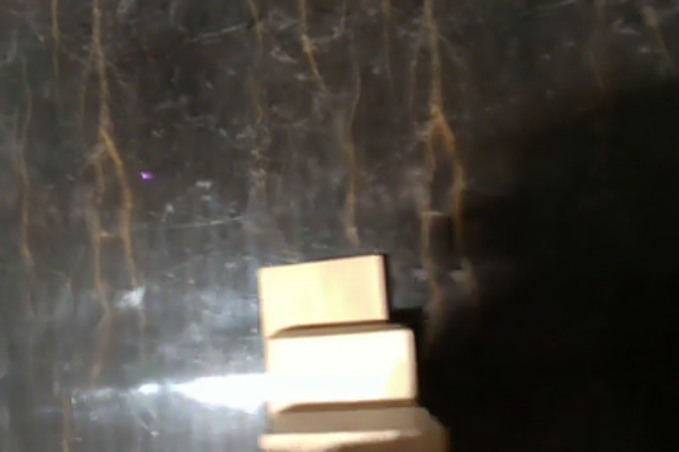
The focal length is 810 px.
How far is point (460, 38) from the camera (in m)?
0.355
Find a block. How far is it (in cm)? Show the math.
Pixel: (320, 293)
Edge pixels: (260, 303), (384, 288)
Size in the image = sqrt((384 - 260)**2 + (303 - 288)**2) = 125 px
Actual size ~ 4.8 cm
Distance = focal length * actual size / size in the image = 810 * 4.8 / 125 = 31.1 cm
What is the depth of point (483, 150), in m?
0.354
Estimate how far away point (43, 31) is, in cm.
36.7
